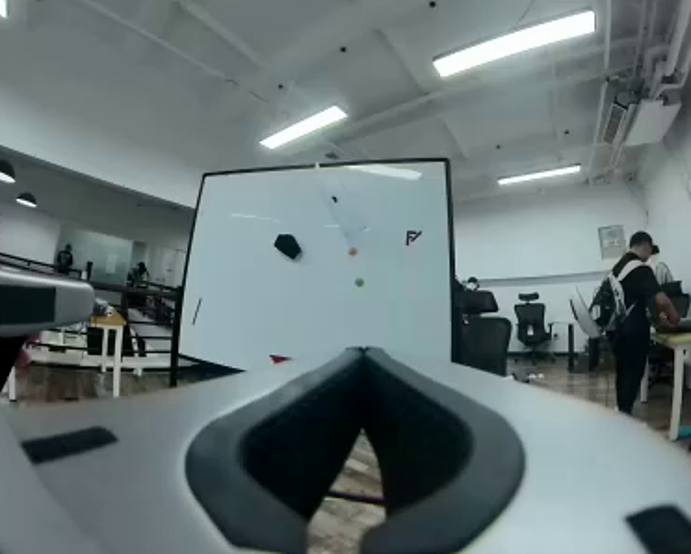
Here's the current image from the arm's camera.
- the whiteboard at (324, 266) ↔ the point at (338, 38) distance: 2.83 metres.
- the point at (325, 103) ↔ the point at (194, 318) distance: 3.49 metres.
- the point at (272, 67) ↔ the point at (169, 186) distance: 2.38 metres.
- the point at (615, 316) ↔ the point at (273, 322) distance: 2.48 metres.
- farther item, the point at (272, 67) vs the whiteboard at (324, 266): The point at (272, 67).
